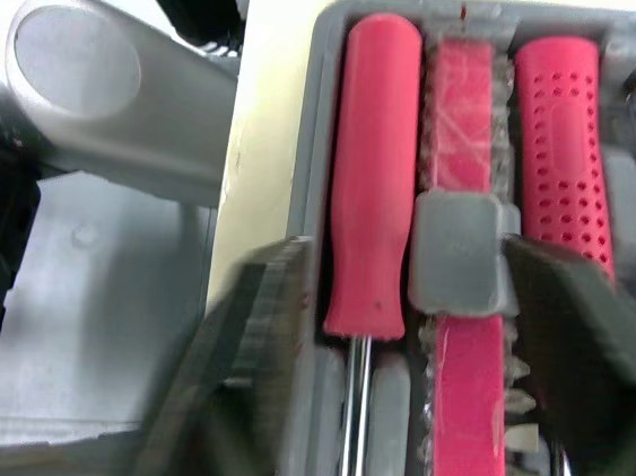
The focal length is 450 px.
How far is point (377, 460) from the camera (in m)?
0.105
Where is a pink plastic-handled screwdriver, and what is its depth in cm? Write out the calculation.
Position in the image: (373, 183)
Edge pixels: (332, 252), (402, 255)
Size in the image = √((402 - 332)² + (255 - 252)²) = 70 px
Actual size ≈ 1.8 cm
Depth = focal length × actual size / size in the image = 450 × 1.8 / 70 = 11.6 cm
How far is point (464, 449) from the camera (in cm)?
10.0
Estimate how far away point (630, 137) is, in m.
0.125
